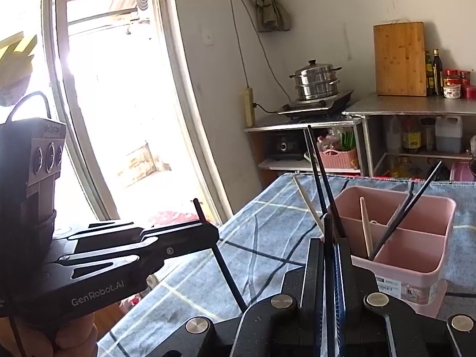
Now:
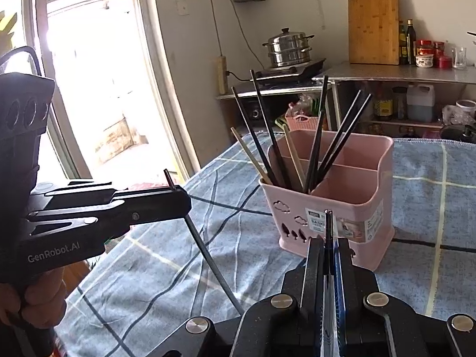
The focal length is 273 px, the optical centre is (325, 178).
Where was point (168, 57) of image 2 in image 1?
[194, 87]
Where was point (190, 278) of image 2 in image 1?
hidden
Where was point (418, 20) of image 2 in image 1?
[444, 50]
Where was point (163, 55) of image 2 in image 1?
[188, 85]
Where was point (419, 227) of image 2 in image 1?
[470, 279]
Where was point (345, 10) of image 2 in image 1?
[371, 41]
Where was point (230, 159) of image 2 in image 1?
[268, 203]
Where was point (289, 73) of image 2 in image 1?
[318, 107]
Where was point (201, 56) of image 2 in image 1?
[228, 87]
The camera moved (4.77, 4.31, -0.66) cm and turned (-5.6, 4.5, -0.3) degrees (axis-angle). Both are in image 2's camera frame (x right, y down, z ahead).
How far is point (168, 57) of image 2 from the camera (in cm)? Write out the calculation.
Same point in image 1: (194, 87)
Lens distortion: too large to triangulate
Estimated depth ≈ 115.1 cm
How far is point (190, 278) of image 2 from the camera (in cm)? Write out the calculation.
Same point in image 1: hidden, so can't triangulate
Estimated depth ≈ 33.3 cm
